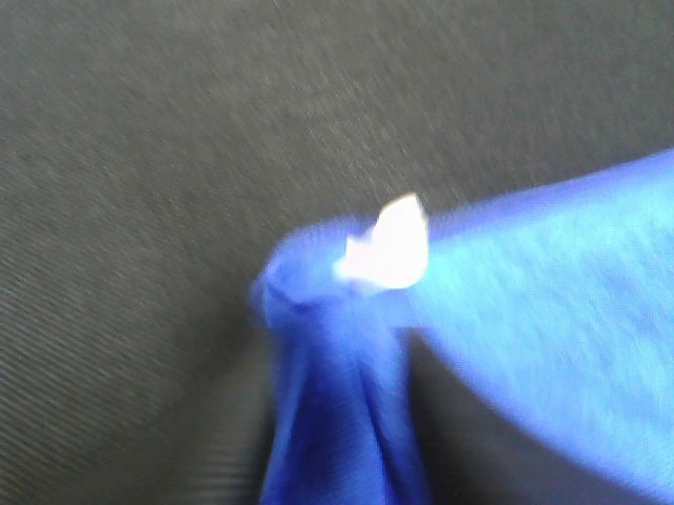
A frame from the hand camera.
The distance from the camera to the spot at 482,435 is 8.2 centimeters.
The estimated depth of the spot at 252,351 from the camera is 10.4 centimeters.
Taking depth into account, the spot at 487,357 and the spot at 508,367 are 0.6 centimeters apart.
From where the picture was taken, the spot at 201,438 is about 8.3 centimeters away.
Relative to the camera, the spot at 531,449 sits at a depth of 7.2 centimeters.
